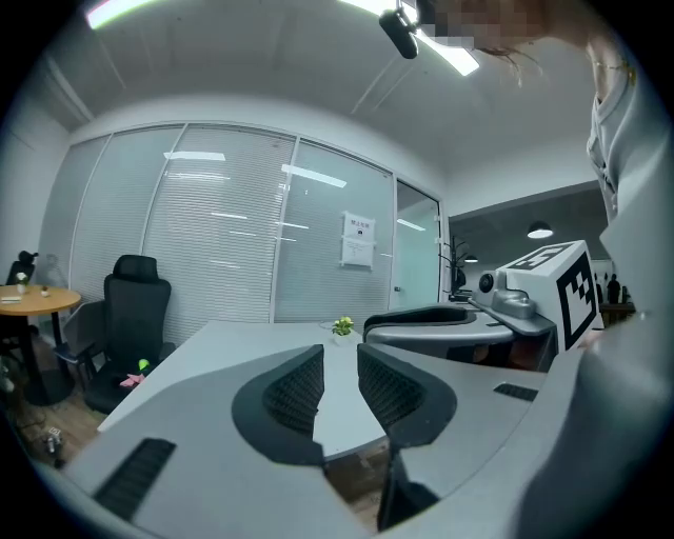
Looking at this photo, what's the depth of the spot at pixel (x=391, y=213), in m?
Somewhere near 1.519 m.
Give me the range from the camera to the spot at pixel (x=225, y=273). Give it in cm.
It's 96.2 cm away.
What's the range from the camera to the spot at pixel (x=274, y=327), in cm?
95.9 cm or so.
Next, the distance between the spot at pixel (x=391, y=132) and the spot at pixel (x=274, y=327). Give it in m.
Roughly 2.474 m in a straight line.
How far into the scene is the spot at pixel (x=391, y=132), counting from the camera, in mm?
That's 1592 mm.
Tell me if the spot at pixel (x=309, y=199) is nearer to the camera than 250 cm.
Yes
